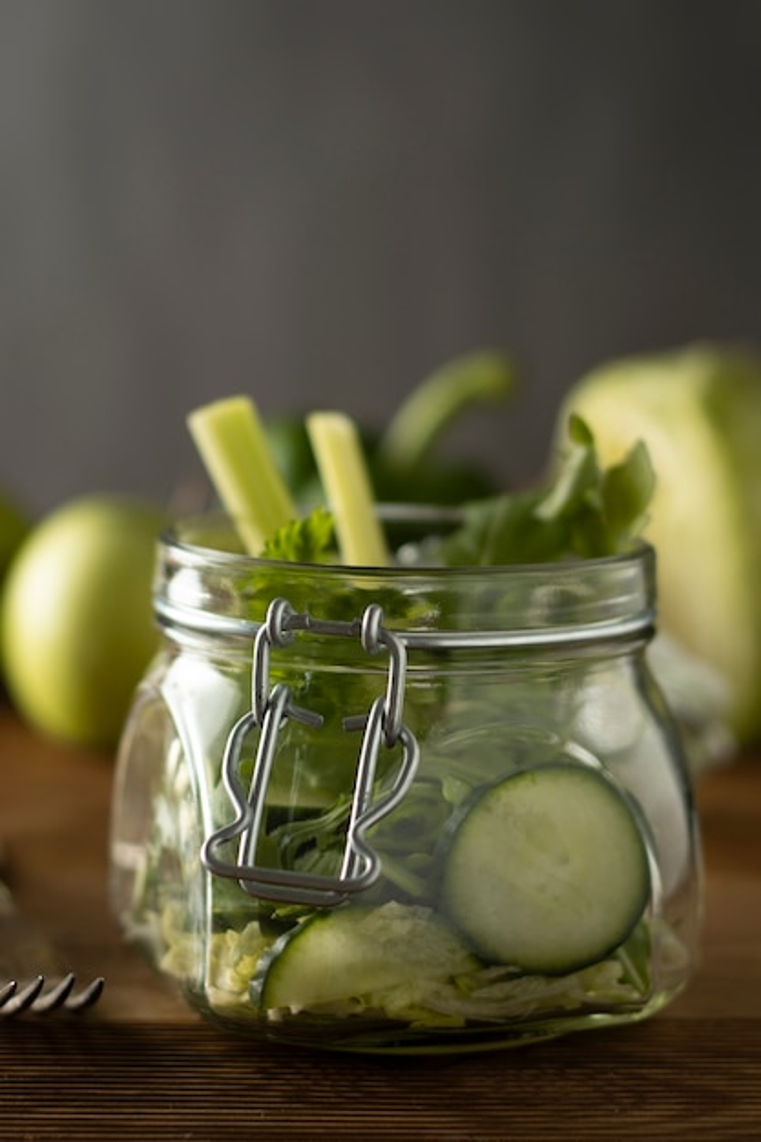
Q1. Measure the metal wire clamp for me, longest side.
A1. Around 5.2 centimetres

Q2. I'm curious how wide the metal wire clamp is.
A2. Around 3.2 centimetres

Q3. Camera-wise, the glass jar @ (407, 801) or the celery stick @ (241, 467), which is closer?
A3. The glass jar

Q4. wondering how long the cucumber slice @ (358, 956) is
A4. Around 3.6 centimetres

